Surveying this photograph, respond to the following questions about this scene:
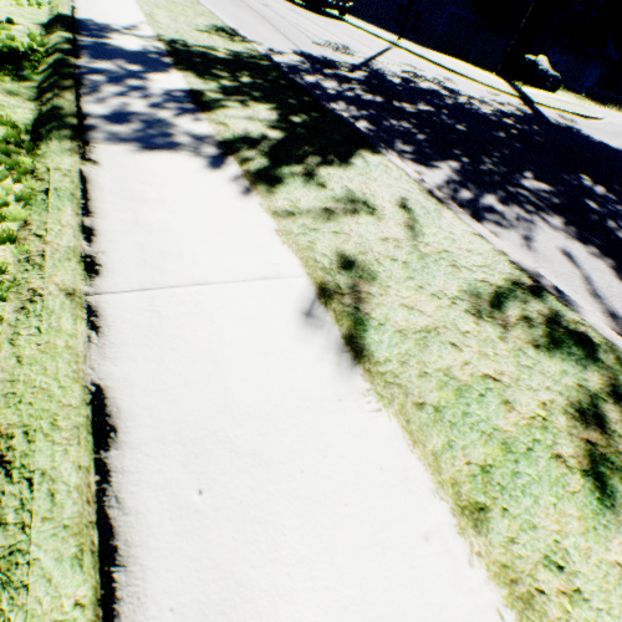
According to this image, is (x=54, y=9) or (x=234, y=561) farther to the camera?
(x=54, y=9)

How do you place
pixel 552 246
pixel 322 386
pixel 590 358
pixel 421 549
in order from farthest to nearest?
pixel 552 246 → pixel 590 358 → pixel 322 386 → pixel 421 549

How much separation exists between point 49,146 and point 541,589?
148 inches

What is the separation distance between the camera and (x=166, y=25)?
23.6ft

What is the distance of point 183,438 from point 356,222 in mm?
2182

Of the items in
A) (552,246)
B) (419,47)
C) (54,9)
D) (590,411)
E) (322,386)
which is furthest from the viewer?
(419,47)

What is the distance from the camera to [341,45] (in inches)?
481

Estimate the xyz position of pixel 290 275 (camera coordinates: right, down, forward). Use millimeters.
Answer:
(-123, -222, 2421)

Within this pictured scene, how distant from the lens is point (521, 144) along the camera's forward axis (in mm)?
7487

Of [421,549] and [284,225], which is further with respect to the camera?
[284,225]

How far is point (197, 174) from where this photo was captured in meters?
3.10

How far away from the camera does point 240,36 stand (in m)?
8.26

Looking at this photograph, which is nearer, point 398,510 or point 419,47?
point 398,510

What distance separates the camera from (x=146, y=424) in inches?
60.0

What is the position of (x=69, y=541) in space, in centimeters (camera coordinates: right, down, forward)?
(-70, 66, 120)

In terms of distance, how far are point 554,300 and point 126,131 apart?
12.3 ft

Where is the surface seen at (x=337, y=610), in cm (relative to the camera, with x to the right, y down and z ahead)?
(8, 89, 125)

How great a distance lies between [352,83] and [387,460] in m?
8.25

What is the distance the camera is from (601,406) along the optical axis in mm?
2217

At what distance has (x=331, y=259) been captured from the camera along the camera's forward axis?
2652 mm

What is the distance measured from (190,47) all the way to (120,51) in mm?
1547

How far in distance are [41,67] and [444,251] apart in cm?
471

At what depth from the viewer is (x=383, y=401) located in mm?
1880
